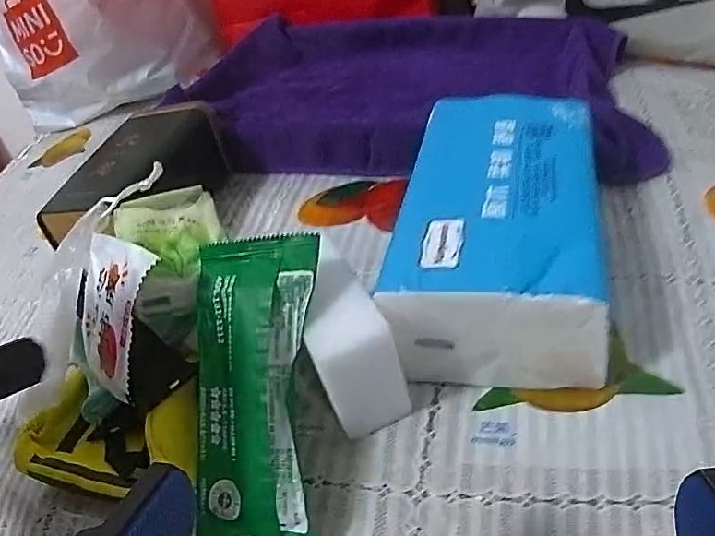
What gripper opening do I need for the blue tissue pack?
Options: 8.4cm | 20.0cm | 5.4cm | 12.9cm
8.4cm
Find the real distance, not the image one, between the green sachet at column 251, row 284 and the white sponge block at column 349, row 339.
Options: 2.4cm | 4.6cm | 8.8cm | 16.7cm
4.6cm
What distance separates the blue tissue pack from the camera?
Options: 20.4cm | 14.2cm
20.4cm
